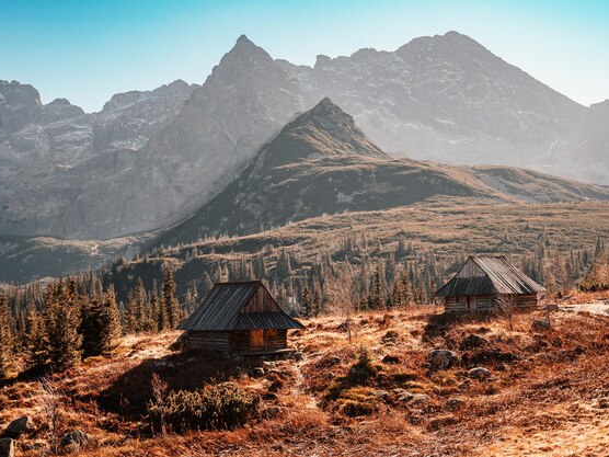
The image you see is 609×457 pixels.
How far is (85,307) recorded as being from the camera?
200 ft

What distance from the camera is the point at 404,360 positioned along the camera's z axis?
142ft

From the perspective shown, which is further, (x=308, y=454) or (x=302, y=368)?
(x=302, y=368)

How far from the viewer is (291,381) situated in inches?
1648

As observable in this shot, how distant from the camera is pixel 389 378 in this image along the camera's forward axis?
39.2 m

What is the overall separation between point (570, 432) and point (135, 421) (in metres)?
23.9

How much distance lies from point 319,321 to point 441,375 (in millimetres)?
36748

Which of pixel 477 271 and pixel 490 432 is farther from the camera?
pixel 477 271

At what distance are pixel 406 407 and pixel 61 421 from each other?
20328 mm

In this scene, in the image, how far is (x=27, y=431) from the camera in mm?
32803

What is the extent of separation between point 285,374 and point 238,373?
368 cm

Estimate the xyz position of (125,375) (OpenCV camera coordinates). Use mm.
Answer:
(-13803, 11316, 44295)

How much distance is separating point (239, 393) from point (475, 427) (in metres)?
13.7

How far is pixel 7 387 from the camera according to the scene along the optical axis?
41199 millimetres

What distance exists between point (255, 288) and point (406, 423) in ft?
87.0

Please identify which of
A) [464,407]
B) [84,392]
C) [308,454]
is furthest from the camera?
[84,392]

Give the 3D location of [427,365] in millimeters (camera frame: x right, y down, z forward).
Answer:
(8713, 9699, 41227)

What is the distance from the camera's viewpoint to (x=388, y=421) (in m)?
30.9

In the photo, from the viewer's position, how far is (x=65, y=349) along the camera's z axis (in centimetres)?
4706

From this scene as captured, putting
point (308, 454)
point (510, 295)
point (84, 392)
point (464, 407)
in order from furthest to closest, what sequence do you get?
point (510, 295)
point (84, 392)
point (464, 407)
point (308, 454)

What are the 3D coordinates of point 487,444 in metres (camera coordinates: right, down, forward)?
(7.94, 9.35, 25.28)

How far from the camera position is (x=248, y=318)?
52980 mm
